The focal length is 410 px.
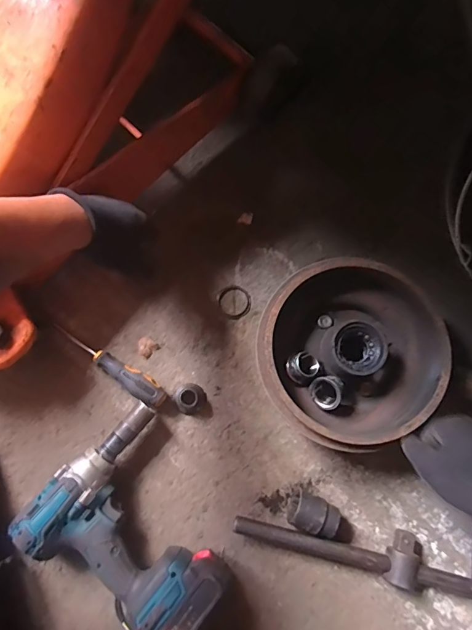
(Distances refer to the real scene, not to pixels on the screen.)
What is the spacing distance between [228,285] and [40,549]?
400 millimetres

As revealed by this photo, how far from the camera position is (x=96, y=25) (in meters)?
0.396

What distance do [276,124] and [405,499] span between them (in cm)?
55.4

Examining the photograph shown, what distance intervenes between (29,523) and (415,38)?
0.733 m

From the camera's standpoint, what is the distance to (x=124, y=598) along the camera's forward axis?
0.443 m

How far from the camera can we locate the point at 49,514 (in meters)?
0.459

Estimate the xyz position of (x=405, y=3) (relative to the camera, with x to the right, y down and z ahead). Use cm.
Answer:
(20.3, -37.3, 50.9)

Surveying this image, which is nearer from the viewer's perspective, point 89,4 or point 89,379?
point 89,4

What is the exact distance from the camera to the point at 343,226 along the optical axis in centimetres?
61.7

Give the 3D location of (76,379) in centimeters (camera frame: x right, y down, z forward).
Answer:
(-21.8, 8.8, 55.5)

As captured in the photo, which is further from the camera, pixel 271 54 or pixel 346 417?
pixel 271 54

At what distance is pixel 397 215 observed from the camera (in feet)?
2.003

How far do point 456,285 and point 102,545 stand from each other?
59.4cm

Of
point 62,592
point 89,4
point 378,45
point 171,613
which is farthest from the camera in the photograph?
point 378,45

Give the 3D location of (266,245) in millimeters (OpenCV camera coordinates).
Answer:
(45, -103, 617)

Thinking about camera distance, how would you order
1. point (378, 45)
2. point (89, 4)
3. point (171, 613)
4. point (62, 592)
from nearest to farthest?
point (89, 4) → point (171, 613) → point (62, 592) → point (378, 45)

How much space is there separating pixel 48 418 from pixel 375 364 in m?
0.426

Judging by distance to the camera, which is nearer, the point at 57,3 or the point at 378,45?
the point at 57,3

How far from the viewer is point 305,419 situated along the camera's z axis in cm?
46.7

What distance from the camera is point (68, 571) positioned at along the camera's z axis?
49.8 centimetres

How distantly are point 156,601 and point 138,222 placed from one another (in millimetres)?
413

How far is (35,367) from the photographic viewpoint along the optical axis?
0.550 meters

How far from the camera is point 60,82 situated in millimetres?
406
